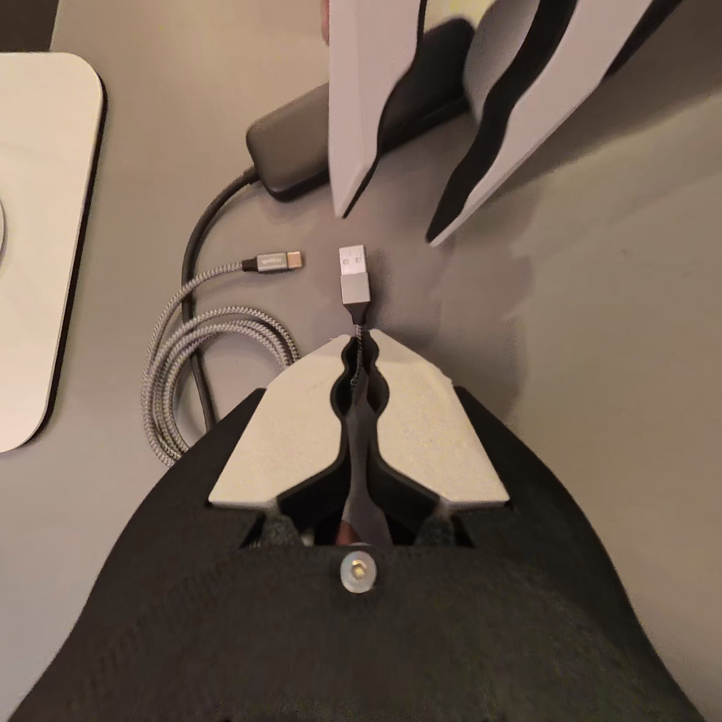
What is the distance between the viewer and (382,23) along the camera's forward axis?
0.071m

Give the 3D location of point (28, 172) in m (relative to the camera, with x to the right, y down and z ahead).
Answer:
(-0.188, -0.106, 0.171)

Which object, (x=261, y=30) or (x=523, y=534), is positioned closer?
(x=523, y=534)

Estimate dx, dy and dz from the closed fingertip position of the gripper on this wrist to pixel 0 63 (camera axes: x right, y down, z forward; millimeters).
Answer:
(-211, -164, 35)

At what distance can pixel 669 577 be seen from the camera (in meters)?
0.128

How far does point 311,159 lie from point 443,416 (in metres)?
0.136

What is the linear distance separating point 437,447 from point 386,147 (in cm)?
14.8

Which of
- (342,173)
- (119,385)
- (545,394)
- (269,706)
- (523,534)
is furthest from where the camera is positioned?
(119,385)

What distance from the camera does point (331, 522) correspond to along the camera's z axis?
14.4 cm

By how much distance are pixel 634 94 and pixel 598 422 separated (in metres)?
0.153

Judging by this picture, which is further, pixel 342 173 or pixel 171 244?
pixel 171 244

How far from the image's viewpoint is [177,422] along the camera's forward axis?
0.513ft

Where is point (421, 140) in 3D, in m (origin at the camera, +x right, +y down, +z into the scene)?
(0.030, -0.111, 0.152)

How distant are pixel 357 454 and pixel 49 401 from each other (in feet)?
0.557

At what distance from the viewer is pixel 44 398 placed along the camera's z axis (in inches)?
6.32

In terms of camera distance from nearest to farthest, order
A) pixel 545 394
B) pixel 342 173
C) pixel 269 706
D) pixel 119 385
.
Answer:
1. pixel 269 706
2. pixel 342 173
3. pixel 545 394
4. pixel 119 385

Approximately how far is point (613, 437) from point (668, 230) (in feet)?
0.318

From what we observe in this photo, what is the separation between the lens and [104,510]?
0.157m

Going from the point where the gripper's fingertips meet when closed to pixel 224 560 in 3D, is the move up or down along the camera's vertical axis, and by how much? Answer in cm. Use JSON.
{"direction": "down", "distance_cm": 4.4}

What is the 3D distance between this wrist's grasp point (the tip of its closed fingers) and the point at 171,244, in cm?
11.7

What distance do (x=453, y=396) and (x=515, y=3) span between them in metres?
0.126

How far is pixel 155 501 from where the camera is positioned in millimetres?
63

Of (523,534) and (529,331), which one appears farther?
(529,331)

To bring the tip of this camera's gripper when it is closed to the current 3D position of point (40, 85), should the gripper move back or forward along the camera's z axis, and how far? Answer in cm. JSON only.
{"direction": "forward", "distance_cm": 3.1}

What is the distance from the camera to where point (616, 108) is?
14.2 cm

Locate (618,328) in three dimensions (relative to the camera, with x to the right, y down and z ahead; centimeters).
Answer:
(11.6, -1.5, 13.7)

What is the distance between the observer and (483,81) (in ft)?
0.366
